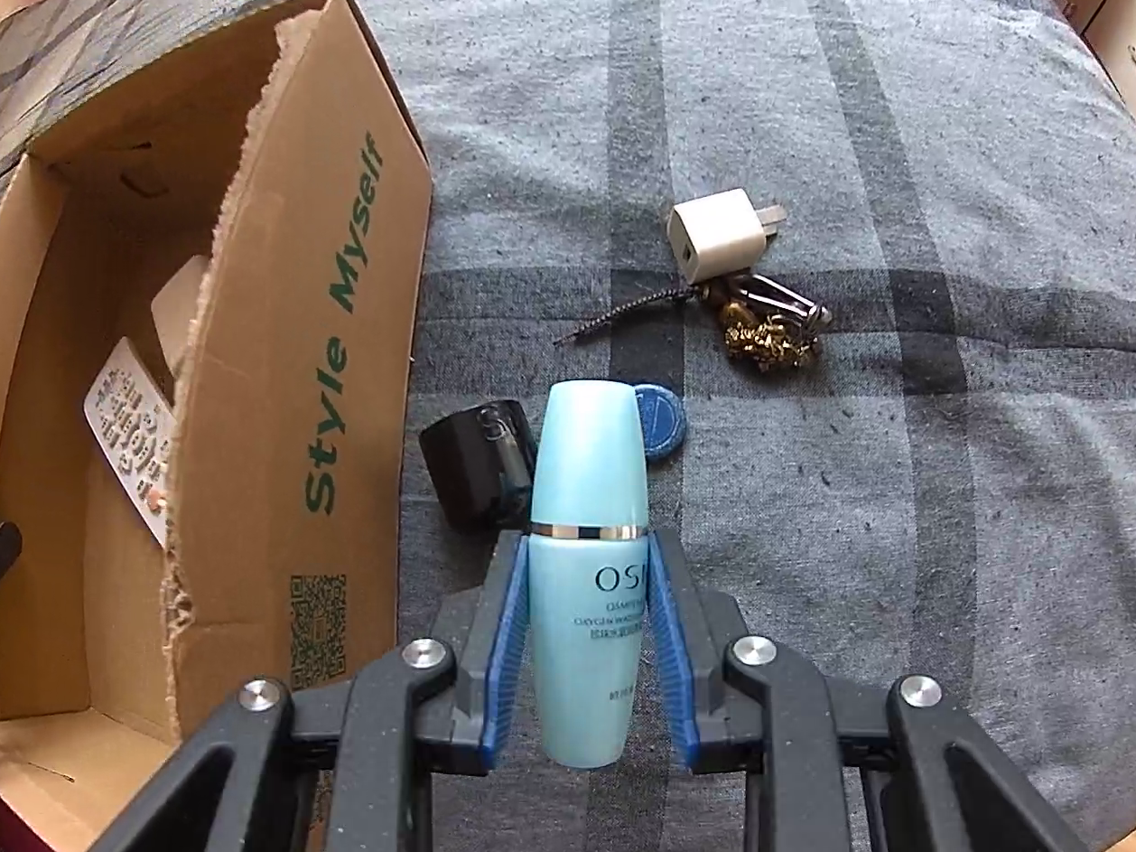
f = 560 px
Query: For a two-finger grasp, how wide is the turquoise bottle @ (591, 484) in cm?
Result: 2.3 centimetres
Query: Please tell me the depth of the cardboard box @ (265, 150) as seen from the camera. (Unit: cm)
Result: 11.2 centimetres
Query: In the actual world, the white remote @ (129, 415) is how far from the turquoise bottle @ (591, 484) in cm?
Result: 23.5 centimetres
